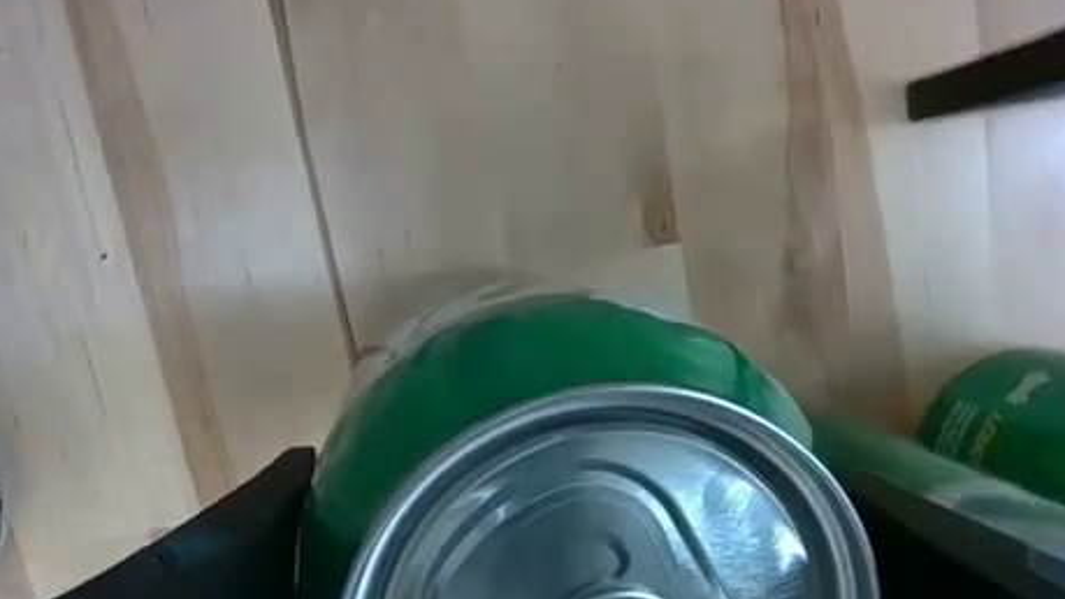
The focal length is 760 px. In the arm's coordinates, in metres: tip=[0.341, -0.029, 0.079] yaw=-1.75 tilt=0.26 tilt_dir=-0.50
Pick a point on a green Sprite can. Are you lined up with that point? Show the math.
Green Sprite can: at (585, 535)
Where the gripper would land: (583, 488)
Gap right in the image ≈ -0.006 m
Gap up in the image ≈ 0.006 m, ignoring height (the point only appears below the landing spot because of the viewpoint)
Image right, in the arm's axes = (cos(yaw), sin(yaw)) = (cos(-1.75), sin(-1.75)) = (-0.178, -0.984)
Image up, in the arm's axes = (-sin(yaw), cos(yaw)) = (0.984, -0.178)
Move = gap right × image right + gap up × image up = -0.006 × (-0.178, -0.984) + 0.006 × (0.984, -0.178) = (0.007, 0.005) m
Target = tip + move = (0.341, -0.029) + (0.007, 0.005) = (0.348, -0.024) m
Distance to move = √(0.007² + 0.005²) = 0.009 m
Lined up (within 0.02 m)? 0.009 < 0.02, so yes
